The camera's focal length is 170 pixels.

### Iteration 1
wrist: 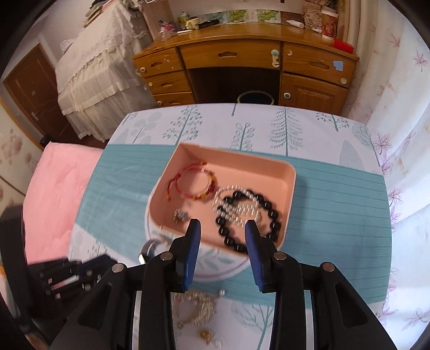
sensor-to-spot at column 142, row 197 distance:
0.283 meters

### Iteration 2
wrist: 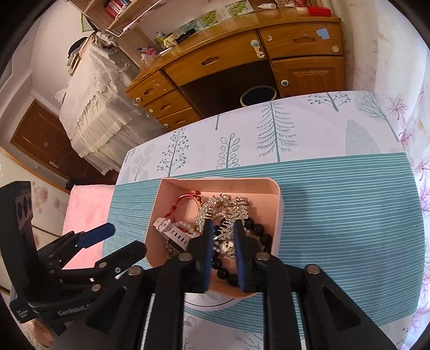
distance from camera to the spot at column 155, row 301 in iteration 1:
0.050 meters
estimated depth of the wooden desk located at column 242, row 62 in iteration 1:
0.782 meters
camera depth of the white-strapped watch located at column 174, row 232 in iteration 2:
0.231 meters
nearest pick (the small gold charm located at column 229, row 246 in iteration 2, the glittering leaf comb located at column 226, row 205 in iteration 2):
the small gold charm
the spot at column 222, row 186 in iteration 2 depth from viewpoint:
0.257 meters
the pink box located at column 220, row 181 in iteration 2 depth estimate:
0.243 meters
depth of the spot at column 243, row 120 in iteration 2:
0.342 meters
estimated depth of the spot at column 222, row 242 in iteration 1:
0.252 meters
